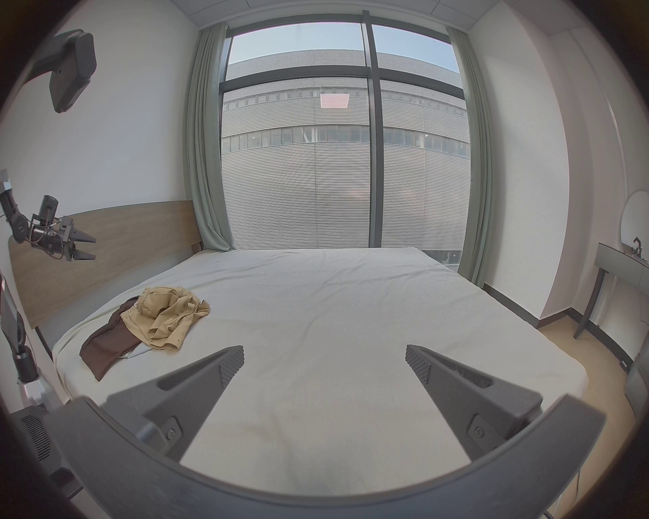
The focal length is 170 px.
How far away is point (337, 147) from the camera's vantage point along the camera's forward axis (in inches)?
53.05

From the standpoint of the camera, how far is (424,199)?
1359 millimetres

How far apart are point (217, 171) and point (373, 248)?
147.1 centimetres

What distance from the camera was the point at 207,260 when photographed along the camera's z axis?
1163 millimetres

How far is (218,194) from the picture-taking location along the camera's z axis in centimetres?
130.3

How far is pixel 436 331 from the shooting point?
1.495 ft

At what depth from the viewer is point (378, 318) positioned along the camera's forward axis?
1.816 ft

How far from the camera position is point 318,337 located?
0.481m

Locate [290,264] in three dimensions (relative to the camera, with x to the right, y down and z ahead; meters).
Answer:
(-0.205, 0.023, 1.093)

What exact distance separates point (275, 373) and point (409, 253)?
1.232 m

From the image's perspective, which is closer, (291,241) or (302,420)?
(302,420)

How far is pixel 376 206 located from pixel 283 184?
2.648ft

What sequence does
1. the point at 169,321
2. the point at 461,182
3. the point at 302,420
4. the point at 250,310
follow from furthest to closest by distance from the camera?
the point at 461,182, the point at 250,310, the point at 169,321, the point at 302,420

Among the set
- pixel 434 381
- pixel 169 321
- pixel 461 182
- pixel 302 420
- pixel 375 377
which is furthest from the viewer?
pixel 461 182

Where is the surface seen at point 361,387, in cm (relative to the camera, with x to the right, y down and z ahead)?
(8.1, 27.0, 31.9)

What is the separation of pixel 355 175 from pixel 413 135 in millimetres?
634

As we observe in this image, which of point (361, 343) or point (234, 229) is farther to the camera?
point (234, 229)

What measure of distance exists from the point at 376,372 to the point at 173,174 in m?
1.888

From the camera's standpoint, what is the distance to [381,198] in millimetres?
1355

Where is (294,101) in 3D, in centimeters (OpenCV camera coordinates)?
(-25.4, -139.6, 120.6)

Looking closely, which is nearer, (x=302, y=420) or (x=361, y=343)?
(x=302, y=420)

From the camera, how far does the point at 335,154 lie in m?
1.366

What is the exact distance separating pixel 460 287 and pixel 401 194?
94.3cm
